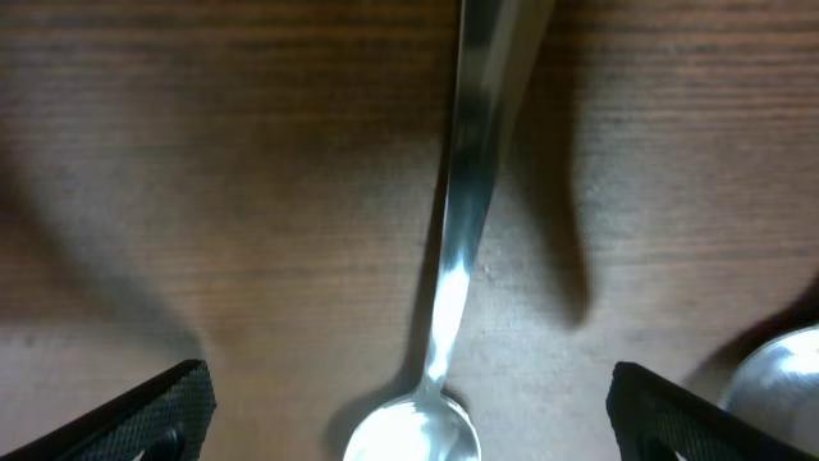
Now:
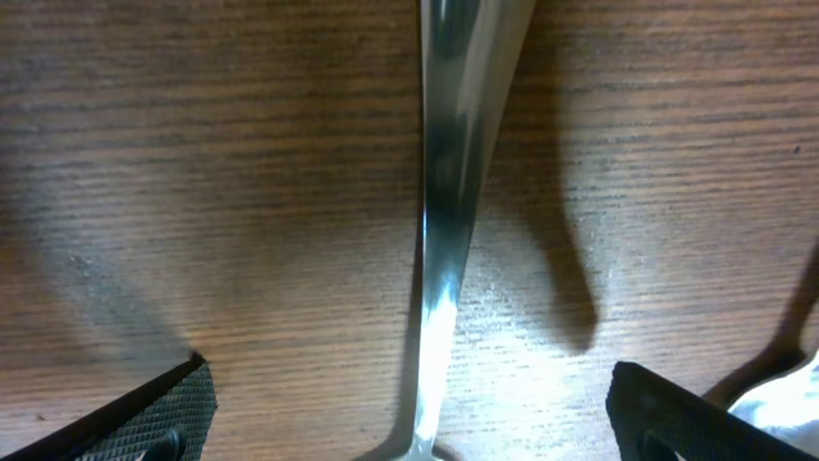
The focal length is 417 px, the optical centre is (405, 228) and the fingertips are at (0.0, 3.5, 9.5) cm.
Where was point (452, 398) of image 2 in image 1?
[463, 340]
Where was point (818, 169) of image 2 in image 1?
out of view
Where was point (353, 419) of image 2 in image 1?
[360, 359]
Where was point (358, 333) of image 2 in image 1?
[369, 266]
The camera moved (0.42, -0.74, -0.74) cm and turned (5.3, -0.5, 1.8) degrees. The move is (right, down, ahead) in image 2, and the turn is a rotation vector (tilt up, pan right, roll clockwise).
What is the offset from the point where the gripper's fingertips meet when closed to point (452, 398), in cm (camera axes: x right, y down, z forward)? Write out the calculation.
Match in image 1: (463, 340)
Lens distortion: small
Without the rotation = (463, 340) rotated by (-5.3, 0.5, -1.8) degrees = (473, 381)
Shift in x = 473 − 452 = 21 px
Pixels from centre = 473 − 405 = 68 px
Depth = (focal length × move right − pixels from centre × move ahead) / shift = (417 × 0.42 − 68 × (-0.74)) / 21 = (175.14 − (-50.32)) / 21 = 225.46 / 21 = 10.7 cm
Right of the camera = (x − centre x) × depth / focal length = (452 − 405) × 10.7 / 417 = 1.2 cm
Down from the camera = (y − centre y) × depth / focal length = (398 − 228) × 10.7 / 417 = 4.4 cm
From the fingertips = (right, down, depth) − fingertips = (1.2, 4.4, 10.7) − (0.0, 3.5, 9.5) = (1.2, 0.9, 1.2) cm
Between the fingers? maybe
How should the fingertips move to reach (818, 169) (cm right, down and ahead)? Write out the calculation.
Match in image 1: out of view, so can't triangulate
Estimated depth ≈ 8.4 cm
Right of the camera = (x − centre x) × depth / focal length = (818 − 405) × 8.4 / 417 = 8.3 cm
Down from the camera = (y − centre y) × depth / focal length = (169 − 228) × 8.4 / 417 = -1.2 cm
From the fingertips = (right, down, depth) − fingertips = (8.3, -1.2, 8.4) − (0.0, 3.5, 9.5) = (8.3, -4.7, -1.1) cm
Between the fingers? no
